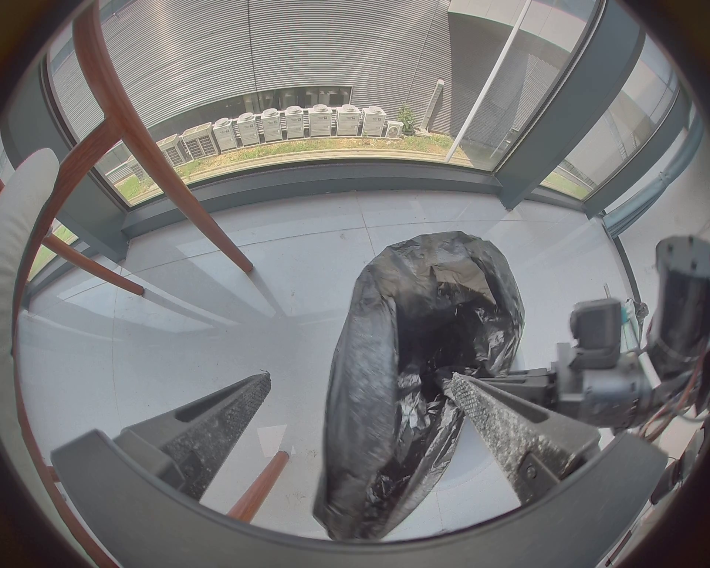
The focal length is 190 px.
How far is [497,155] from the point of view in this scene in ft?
1.890

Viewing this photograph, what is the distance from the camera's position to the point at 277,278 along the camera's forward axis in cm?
43.3

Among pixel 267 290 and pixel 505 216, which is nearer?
pixel 267 290

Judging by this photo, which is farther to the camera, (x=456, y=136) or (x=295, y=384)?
(x=456, y=136)

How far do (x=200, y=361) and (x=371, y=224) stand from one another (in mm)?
549

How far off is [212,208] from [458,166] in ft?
2.779

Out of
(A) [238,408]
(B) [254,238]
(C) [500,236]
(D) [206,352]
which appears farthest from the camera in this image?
(C) [500,236]

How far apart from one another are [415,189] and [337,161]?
0.889 feet

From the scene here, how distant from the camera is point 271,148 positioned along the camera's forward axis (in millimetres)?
430

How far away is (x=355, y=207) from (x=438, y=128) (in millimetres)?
366

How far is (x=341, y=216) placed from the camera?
0.519 metres

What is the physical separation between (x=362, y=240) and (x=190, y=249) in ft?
1.559

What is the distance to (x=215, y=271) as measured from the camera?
0.416 metres

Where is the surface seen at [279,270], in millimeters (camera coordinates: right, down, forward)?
(-178, -33, 440)

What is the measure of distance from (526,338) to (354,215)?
64.9 cm

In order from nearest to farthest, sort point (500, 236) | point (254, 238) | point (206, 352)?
point (206, 352)
point (254, 238)
point (500, 236)

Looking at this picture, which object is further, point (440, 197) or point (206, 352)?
point (440, 197)

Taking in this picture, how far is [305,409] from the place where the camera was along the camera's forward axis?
0.344 metres

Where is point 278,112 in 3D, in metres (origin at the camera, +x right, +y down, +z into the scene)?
(-0.183, -0.413, 0.347)

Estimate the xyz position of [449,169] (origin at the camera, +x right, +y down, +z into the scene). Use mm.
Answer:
(348, -424, 602)

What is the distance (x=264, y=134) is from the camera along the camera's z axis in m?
0.387

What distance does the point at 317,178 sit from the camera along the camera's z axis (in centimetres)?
48.9

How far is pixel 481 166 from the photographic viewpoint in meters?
0.634
